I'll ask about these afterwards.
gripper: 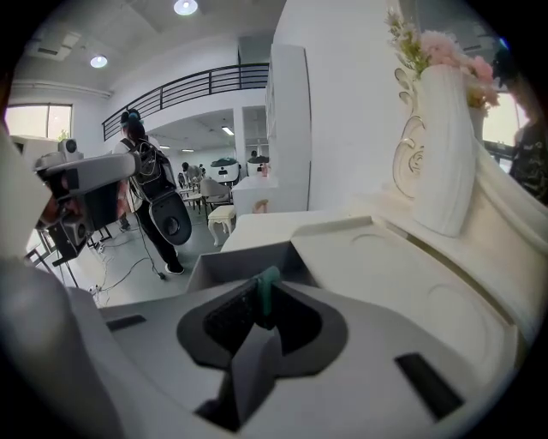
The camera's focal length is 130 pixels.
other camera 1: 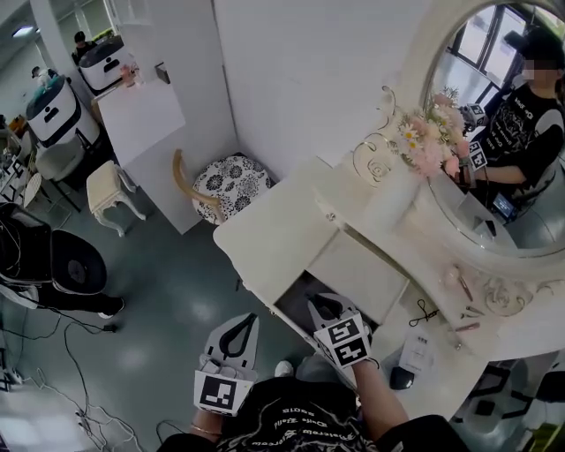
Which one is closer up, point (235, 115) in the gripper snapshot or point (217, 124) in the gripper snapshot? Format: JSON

{"value": "point (235, 115) in the gripper snapshot"}

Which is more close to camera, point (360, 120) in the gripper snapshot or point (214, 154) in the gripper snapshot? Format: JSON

{"value": "point (360, 120) in the gripper snapshot"}

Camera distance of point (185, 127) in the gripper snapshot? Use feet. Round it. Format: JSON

{"value_ft": 9}

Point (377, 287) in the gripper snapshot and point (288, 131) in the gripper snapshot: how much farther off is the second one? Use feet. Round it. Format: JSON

{"value_ft": 2}

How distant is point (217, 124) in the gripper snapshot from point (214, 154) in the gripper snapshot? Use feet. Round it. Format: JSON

{"value_ft": 3}

